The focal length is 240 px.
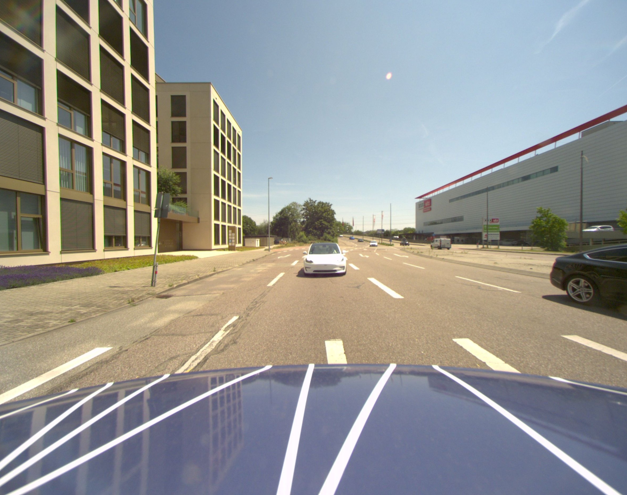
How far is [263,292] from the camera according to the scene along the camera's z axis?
8.03 metres

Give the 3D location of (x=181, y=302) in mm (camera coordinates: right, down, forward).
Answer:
(-4020, 1677, 7338)

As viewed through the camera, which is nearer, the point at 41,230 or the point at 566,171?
the point at 41,230

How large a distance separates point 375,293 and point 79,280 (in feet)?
39.4

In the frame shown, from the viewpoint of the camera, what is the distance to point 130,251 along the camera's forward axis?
1824 centimetres

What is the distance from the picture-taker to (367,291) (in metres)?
7.71

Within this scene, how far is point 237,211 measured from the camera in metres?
43.8

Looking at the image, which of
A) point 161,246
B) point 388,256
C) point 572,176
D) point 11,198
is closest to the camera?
point 11,198

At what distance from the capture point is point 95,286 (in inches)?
364

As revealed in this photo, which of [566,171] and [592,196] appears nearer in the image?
[592,196]

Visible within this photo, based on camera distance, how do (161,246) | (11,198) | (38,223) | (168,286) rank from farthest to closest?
(161,246)
(38,223)
(11,198)
(168,286)

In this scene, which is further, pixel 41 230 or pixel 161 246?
pixel 161 246

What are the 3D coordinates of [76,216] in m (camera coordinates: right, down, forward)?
(-14.09, -1.88, 14.25)

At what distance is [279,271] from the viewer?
13.4 m

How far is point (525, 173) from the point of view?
77421mm

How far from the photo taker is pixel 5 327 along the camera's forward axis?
16.9ft

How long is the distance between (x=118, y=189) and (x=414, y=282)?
82.3 feet

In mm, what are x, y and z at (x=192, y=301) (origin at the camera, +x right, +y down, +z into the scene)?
(-3665, 1640, 7332)

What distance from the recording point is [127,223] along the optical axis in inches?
706

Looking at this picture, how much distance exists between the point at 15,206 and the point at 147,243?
9290mm

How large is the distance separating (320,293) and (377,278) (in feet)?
11.6

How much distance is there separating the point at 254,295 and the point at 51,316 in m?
4.89

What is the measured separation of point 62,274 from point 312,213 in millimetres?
67960
